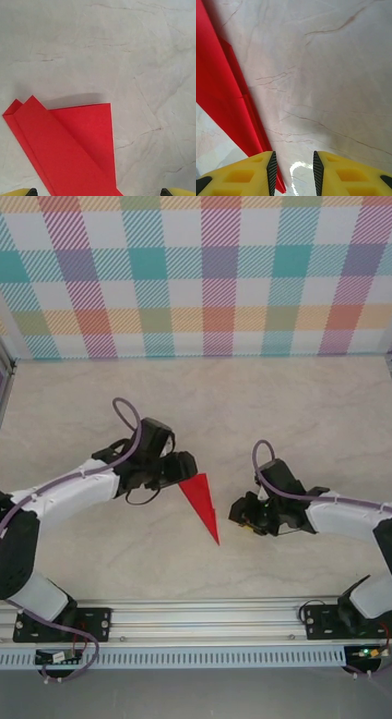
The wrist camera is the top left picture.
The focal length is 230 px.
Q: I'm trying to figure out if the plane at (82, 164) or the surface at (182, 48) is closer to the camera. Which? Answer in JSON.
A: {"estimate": "plane at (82, 164)"}
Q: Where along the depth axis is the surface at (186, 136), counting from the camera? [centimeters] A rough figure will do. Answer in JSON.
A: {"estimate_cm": 25}
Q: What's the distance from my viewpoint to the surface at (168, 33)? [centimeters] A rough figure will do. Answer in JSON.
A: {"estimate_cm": 23}
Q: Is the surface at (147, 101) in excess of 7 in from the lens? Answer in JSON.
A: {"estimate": true}
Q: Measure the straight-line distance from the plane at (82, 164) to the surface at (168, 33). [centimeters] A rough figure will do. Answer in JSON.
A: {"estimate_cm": 15}
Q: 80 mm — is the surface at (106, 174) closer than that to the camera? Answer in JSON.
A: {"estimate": false}
